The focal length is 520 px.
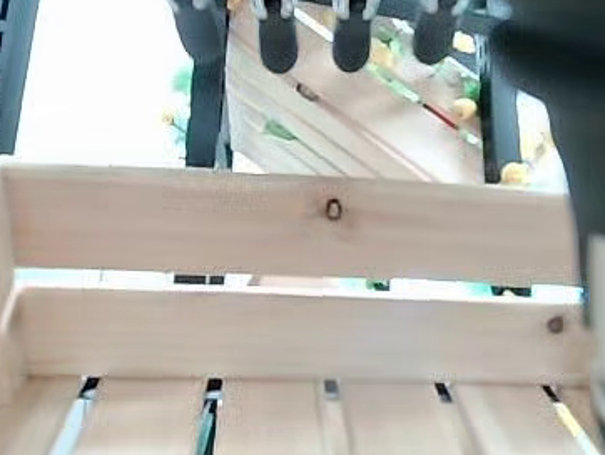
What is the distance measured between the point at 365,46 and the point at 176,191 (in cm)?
9.8

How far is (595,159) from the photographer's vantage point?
65 millimetres

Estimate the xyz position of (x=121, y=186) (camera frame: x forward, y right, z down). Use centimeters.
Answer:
(21.5, -7.3, -1.7)

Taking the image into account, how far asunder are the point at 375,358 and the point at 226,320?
0.240 ft

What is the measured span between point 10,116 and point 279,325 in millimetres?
504

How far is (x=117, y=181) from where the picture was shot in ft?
0.70

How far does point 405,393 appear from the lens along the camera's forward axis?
0.811ft

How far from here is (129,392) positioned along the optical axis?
23.4 cm

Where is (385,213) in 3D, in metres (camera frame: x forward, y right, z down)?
(0.227, 0.036, -0.006)

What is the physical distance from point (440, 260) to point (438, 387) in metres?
0.07

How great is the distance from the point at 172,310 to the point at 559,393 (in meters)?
0.19

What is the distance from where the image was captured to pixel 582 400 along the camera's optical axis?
249mm

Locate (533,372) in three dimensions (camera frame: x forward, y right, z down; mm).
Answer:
(257, 116, 72)

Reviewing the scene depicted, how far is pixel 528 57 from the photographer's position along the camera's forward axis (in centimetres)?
6.3

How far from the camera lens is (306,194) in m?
0.22

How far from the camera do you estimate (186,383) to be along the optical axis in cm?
24.1

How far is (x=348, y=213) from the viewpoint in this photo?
0.23 meters
